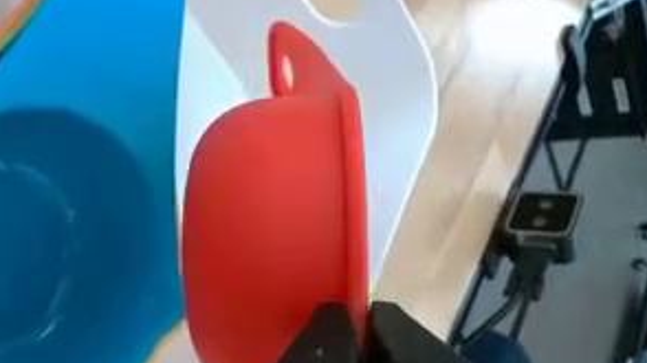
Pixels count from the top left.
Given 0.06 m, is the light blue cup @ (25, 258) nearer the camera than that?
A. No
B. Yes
A
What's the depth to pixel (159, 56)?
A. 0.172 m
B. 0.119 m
A
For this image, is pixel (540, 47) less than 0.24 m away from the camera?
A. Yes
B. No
B
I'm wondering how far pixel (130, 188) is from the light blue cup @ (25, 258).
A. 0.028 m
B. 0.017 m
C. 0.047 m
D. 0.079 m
A
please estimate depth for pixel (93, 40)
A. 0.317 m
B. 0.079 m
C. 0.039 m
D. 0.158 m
D
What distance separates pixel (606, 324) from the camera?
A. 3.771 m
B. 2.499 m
A
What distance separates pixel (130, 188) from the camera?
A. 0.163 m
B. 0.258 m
A
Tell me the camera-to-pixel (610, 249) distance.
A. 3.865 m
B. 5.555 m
A
